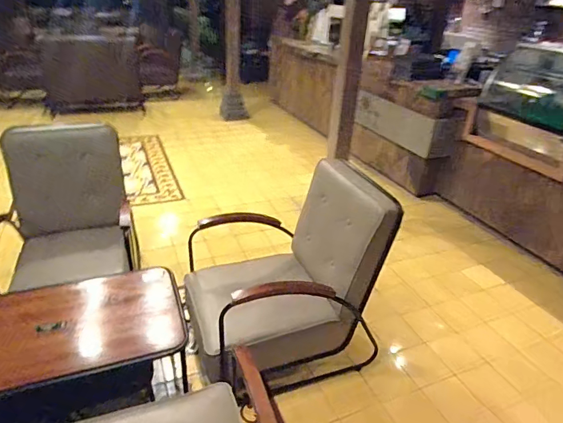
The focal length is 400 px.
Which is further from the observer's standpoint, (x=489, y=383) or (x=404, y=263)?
(x=404, y=263)

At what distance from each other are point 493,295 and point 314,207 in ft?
4.164

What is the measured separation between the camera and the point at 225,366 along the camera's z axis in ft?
4.660

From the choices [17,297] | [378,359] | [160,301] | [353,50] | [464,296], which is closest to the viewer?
[17,297]

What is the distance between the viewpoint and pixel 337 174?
1.666 m

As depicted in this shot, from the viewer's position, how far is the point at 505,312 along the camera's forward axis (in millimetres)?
2241

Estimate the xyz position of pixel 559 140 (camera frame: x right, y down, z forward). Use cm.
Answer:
(164.6, -41.7, 235.7)

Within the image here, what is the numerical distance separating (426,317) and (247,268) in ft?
3.501

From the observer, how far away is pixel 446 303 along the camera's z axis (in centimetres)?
222.7

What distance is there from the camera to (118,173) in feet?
7.172

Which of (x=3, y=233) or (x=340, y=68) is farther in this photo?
(x=340, y=68)

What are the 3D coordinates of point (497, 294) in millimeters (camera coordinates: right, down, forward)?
(1239, 474, 2291)

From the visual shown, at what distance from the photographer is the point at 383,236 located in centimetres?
147.4

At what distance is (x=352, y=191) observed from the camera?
157.4 centimetres

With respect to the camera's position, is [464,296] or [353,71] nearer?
[464,296]

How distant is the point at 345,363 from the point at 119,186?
1489 millimetres

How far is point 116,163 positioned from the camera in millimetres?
2185

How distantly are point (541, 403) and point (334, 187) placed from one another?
1259 millimetres

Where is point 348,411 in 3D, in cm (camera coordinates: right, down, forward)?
(26.7, 80.2, 160.2)

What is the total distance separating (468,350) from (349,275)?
936 millimetres

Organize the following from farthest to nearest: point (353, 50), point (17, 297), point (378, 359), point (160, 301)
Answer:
point (353, 50) > point (378, 359) > point (160, 301) > point (17, 297)

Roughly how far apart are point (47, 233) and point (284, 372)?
1334mm

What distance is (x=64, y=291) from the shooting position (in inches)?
60.77
